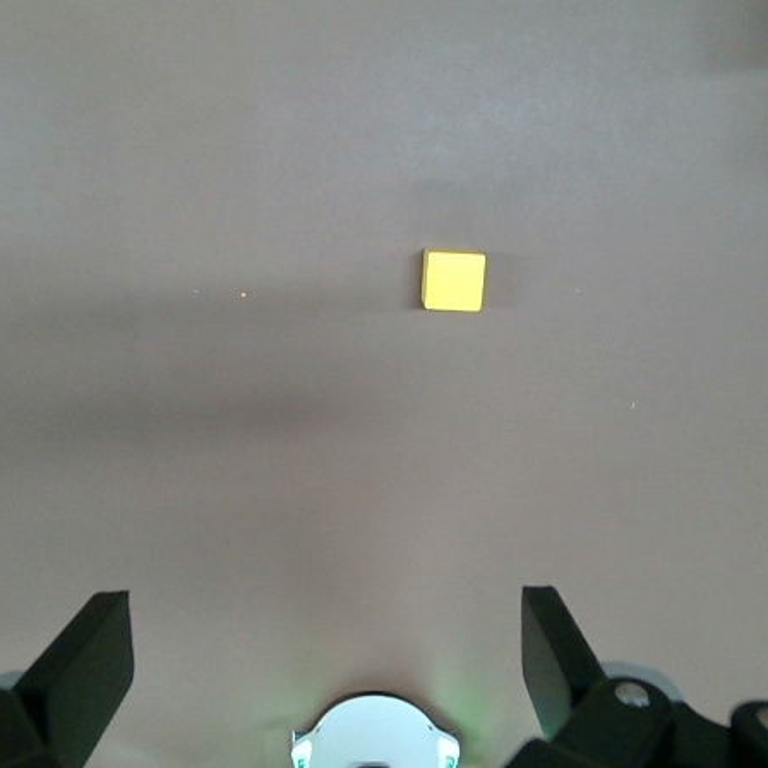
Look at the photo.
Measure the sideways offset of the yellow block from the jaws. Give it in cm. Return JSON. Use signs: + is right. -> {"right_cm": 8.6}
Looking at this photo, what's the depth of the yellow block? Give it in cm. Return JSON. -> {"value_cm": 57.5}
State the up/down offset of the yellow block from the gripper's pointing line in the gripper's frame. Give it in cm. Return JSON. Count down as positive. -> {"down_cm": -7.4}
